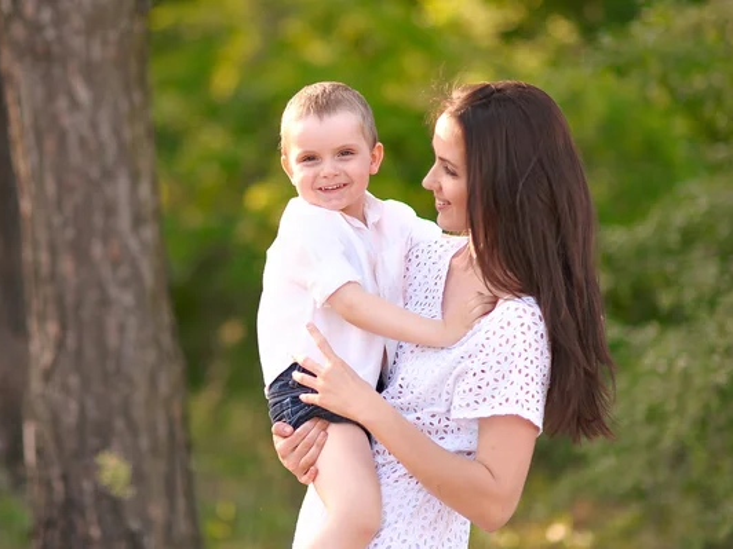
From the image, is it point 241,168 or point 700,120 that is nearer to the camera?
point 700,120

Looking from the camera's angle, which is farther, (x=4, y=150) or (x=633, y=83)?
(x=4, y=150)

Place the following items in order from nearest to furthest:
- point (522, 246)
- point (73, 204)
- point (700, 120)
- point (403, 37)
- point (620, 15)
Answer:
point (522, 246) < point (73, 204) < point (700, 120) < point (403, 37) < point (620, 15)

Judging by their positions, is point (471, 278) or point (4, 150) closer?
point (471, 278)

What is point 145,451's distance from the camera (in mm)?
10448

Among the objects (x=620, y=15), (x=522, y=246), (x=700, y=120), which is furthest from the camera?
(x=620, y=15)

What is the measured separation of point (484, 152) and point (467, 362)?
422 mm

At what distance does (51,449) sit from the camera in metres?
10.3

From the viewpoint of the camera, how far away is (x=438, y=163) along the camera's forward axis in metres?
5.13

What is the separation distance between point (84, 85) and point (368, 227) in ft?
14.7

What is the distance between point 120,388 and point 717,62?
3126mm

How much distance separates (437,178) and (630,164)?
9.66 m

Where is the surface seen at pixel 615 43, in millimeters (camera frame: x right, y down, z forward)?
(1209, -1125, 11968)

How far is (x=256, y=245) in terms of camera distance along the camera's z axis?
15.9 meters

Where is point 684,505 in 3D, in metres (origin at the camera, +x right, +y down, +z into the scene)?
(1.49, 1.09, 11.57)

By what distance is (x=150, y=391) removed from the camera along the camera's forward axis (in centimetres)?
1044

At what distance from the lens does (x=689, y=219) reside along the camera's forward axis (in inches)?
450

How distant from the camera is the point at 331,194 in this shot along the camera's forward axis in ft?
18.1

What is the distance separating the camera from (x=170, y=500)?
10.6 metres

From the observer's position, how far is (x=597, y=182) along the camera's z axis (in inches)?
573

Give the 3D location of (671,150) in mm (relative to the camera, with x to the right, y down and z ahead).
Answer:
(1768, -718, 14260)

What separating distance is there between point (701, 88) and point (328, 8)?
5.13m

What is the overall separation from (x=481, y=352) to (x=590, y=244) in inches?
15.5
